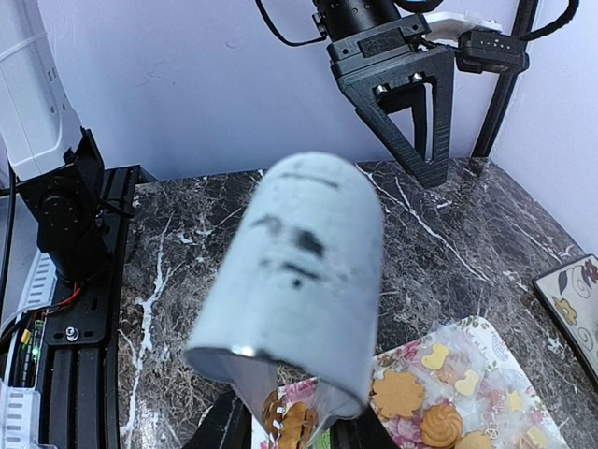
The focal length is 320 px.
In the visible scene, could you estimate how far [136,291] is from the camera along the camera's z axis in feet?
0.99

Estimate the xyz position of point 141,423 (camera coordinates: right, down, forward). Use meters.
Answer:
(-0.120, 0.159, 0.205)

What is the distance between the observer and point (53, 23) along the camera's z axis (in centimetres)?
29.2

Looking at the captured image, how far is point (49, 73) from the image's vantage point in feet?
0.57

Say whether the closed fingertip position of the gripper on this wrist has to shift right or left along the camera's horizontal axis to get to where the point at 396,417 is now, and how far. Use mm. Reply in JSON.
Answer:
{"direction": "right", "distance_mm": 84}

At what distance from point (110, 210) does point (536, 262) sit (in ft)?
1.97

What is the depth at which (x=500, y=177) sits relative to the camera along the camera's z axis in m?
0.55

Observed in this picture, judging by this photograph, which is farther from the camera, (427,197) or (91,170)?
(427,197)

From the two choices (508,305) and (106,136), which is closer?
(508,305)

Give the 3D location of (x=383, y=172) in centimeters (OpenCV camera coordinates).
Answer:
(15.5, -8.8, 51.2)

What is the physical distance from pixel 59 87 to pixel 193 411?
279 millimetres

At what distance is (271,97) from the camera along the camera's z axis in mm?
463

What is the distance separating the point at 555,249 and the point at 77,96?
786 millimetres

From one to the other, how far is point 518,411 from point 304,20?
53.7cm

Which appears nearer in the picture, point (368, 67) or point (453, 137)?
point (368, 67)

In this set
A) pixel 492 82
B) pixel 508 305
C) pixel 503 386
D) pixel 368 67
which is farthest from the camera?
pixel 492 82

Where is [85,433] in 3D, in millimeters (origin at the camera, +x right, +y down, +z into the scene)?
(-168, 170, 186)

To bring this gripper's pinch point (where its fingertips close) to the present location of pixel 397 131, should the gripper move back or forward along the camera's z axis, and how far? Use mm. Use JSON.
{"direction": "forward", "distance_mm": 73}

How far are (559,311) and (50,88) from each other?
0.57 m

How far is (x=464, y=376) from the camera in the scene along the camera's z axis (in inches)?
9.56

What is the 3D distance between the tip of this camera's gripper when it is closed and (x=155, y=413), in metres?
0.19

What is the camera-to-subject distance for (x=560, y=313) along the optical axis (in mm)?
286

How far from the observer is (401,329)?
11.58 inches

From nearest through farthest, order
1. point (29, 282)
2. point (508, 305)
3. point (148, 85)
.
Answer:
point (29, 282) → point (508, 305) → point (148, 85)

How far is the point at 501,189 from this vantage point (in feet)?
1.70

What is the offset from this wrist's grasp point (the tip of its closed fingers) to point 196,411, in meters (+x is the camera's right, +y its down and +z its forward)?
(-0.076, 0.098, 0.128)

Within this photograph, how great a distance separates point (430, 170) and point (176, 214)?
0.32 metres
